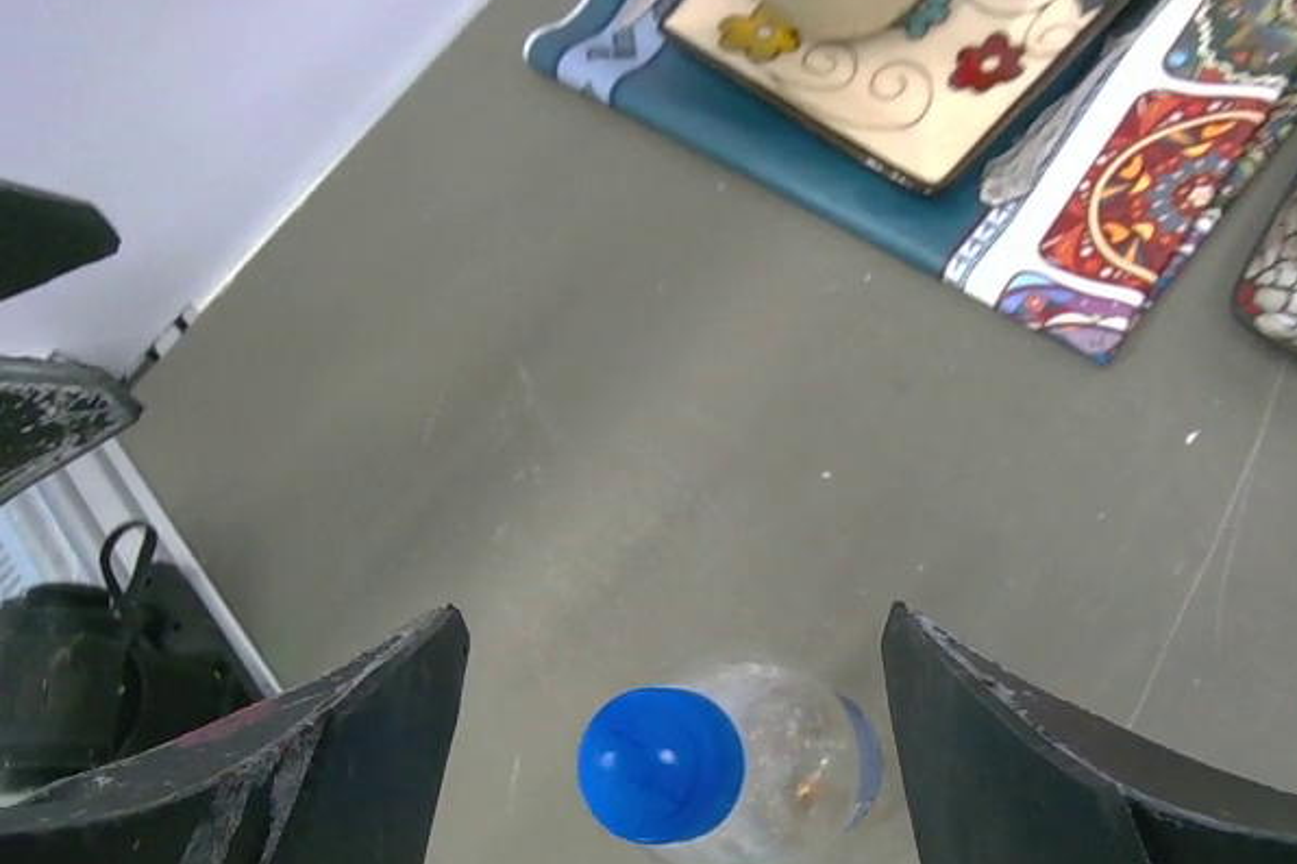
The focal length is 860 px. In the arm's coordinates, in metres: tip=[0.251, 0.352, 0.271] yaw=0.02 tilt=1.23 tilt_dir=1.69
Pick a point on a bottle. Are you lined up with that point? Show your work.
Bottle: pixel (736, 767)
Where the gripper would land if lowered vertically: (768, 690)
Gap right in the image ≈ 0.005 m, after correcting for the viewing angle (in raw pixels, the point is left of the landing spot)
Gap up in the image ≈ -0.022 m
Image right, in the arm's axes = (cos(yaw), sin(yaw)) = (cos(0.02), sin(0.02)) = (1.000, 0.020)
Image up, in the arm's axes = (-sin(yaw), cos(yaw)) = (-0.020, 1.000)
Move = gap right × image right + gap up × image up = 0.005 × (1.000, 0.020) + (-0.022) × (-0.020, 1.000) = (0.005, -0.022) m
Target = tip + move = (0.251, 0.352) + (0.005, -0.022) = (0.256, 0.330) m
Length of the move = √(0.005² + (-0.022)²) = 0.023 m
Lined up (within 0.02 m)? 0.023 ≥ 0.02, so no
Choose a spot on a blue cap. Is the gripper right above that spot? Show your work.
Blue cap: pixel (660, 764)
Where the gripper would land if lowered vertically: (768, 690)
Gap right in the image ≈ -0.008 m
Gap up in the image ≈ -0.022 m
Image right, in the arm's axes = (cos(yaw), sin(yaw)) = (cos(0.02), sin(0.02)) = (1.000, 0.020)
Image up, in the arm's axes = (-sin(yaw), cos(yaw)) = (-0.020, 1.000)
Move = gap right × image right + gap up × image up = -0.008 × (1.000, 0.020) + (-0.022) × (-0.020, 1.000) = (-0.008, -0.022) m
Target = tip + move = (0.251, 0.352) + (-0.008, -0.022) = (0.243, 0.330) m
Length of the move = √((-0.008)² + (-0.022)²) = 0.023 m
Lined up (within 0.02 m)? 0.023 ≥ 0.02, so no
